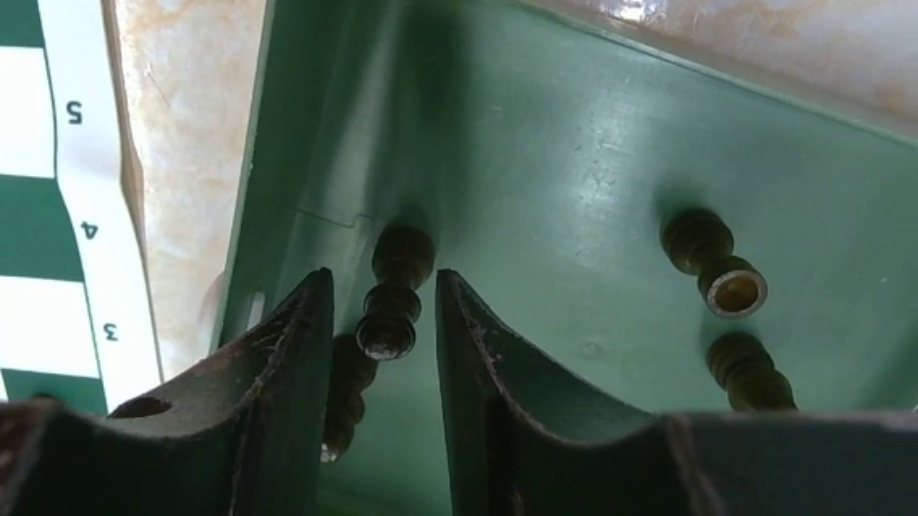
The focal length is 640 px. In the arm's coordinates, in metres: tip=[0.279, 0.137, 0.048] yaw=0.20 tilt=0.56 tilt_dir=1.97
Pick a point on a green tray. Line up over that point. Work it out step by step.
Green tray: pixel (427, 99)
Going straight down, the gripper lands at: (384, 283)
Gap right in the image: about 0.007 m
Gap up in the image: about 0.038 m
Image right, in the arm's axes = (cos(yaw), sin(yaw)) = (cos(0.20), sin(0.20)) = (0.980, 0.199)
Image up, in the arm's axes = (-sin(yaw), cos(yaw)) = (-0.199, 0.980)
Move = gap right * image right + gap up * image up = 0.007 * (0.980, 0.199) + 0.038 * (-0.199, 0.980) = (-0.001, 0.039) m
Target = tip + move = (0.279, 0.137) + (-0.001, 0.039) = (0.278, 0.176) m
Length of the move = sqrt((-0.001)^2 + 0.039^2) = 0.039 m
Already lined up (within 0.02 m)? 0.039 >= 0.02, so no
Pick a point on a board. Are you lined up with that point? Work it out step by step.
Board: pixel (18, 301)
Going straight down, the gripper lands at: (384, 283)
Gap right in the image: about -0.126 m
Gap up in the image: about -0.033 m
Image right, in the arm's axes = (cos(yaw), sin(yaw)) = (cos(0.20), sin(0.20)) = (0.980, 0.199)
Image up, in the arm's axes = (-sin(yaw), cos(yaw)) = (-0.199, 0.980)
Move = gap right * image right + gap up * image up = -0.126 * (0.980, 0.199) + (-0.033) * (-0.199, 0.980) = (-0.117, -0.057) m
Target = tip + move = (0.279, 0.137) + (-0.117, -0.057) = (0.162, 0.080) m
Length of the move = sqrt((-0.117)^2 + (-0.057)^2) = 0.130 m
Lined up (within 0.02 m)? 0.130 >= 0.02, so no
